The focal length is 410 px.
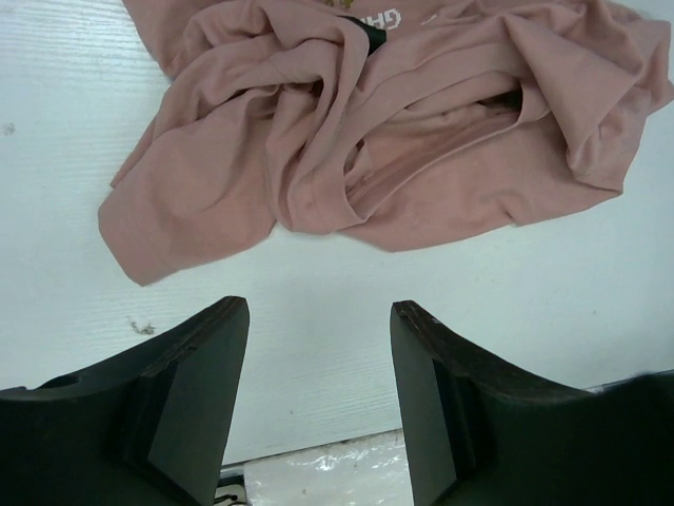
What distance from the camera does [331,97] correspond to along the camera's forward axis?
0.234 metres

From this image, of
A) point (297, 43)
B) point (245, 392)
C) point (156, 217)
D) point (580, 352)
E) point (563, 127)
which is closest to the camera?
point (297, 43)

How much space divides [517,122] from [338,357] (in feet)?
0.778

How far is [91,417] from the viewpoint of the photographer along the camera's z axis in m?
0.054

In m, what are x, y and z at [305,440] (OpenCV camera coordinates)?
(-0.025, 0.167, 0.380)

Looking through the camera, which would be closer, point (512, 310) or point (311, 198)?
point (311, 198)

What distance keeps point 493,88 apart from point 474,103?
0.017 meters

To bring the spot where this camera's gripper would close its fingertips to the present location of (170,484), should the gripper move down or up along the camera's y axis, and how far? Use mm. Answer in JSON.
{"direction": "down", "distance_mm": 28}

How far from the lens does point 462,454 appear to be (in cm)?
6.8

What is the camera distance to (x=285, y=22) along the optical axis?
9.17 inches

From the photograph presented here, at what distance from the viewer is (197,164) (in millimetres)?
272

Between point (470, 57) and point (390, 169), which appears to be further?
point (390, 169)

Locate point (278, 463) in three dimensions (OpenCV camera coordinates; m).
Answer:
(-0.050, 0.188, 0.377)

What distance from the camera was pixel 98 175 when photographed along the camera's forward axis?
0.917ft

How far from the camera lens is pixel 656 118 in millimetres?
393

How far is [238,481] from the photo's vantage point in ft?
1.229

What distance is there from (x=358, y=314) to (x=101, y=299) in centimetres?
20.3

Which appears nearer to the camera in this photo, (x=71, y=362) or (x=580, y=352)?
(x=71, y=362)

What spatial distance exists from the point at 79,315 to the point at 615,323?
52.1cm

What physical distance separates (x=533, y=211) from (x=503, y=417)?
34.8 centimetres

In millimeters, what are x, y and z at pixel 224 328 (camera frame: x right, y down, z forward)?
(-31, 20, 119)

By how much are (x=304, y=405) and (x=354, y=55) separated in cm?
28.6

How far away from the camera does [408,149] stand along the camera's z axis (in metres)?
0.331

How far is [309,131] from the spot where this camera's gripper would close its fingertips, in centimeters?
14.6

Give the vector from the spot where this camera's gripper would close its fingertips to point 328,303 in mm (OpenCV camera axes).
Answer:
(1, 20, 201)

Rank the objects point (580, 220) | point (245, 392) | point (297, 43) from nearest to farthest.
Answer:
point (297, 43) < point (245, 392) < point (580, 220)

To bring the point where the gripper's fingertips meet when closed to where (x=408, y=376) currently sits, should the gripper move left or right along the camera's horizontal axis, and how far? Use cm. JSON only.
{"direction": "right", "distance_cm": 2.7}
